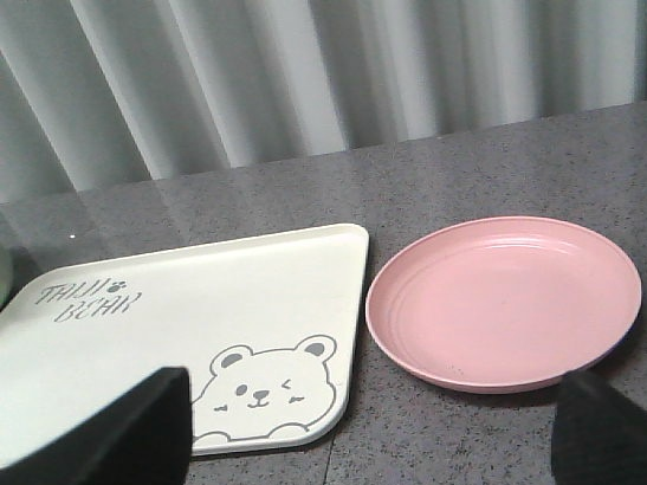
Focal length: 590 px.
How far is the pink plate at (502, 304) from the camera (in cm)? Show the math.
Real size: about 18.9 cm
Edge pixels: (367, 304), (639, 304)
Apparent size = 639 - 367 = 272 px
Depth = focal length * real size / apparent size = 590 * 18.9 / 272 = 41.0 cm
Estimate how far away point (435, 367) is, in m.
0.41
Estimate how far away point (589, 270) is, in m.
0.45
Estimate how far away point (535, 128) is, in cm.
71.6
